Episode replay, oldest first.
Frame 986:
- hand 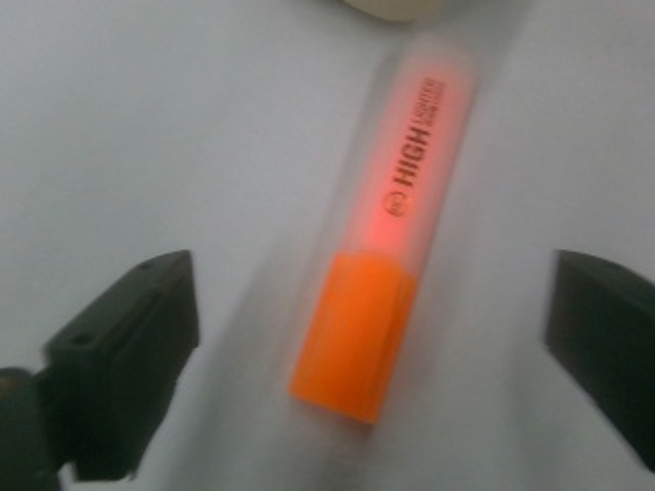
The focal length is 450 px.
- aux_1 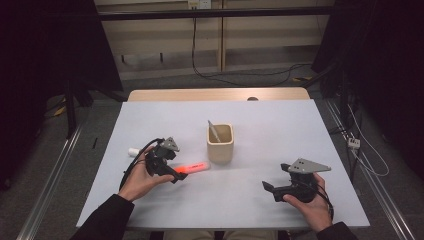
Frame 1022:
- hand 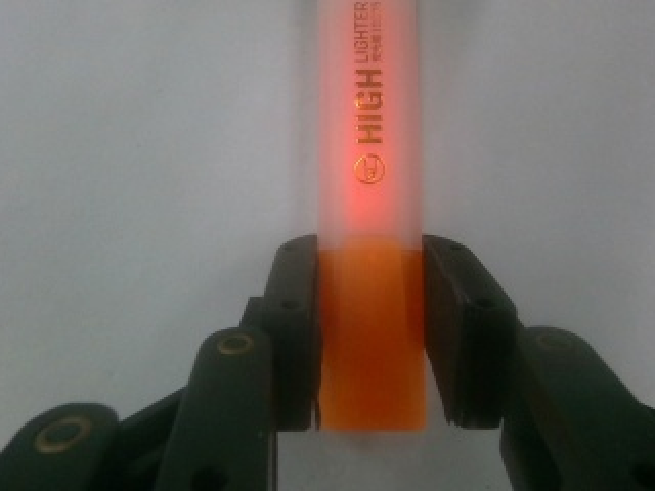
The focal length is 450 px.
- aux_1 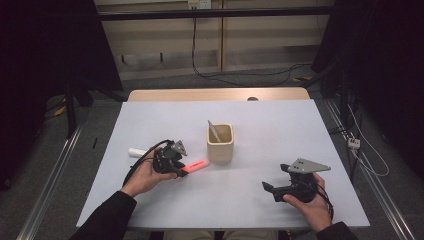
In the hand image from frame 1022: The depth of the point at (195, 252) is 0.11 m.
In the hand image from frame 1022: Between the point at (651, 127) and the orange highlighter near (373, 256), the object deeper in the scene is the point at (651, 127).
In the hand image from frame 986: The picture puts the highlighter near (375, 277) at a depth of 0.12 m.
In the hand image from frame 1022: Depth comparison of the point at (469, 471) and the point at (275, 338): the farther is the point at (469, 471).
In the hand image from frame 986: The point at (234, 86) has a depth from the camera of 0.15 m.
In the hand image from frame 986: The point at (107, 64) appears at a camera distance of 0.15 m.
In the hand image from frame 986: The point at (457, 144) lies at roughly 0.14 m from the camera.
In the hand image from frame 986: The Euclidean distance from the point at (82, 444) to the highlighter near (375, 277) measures 0.08 m.
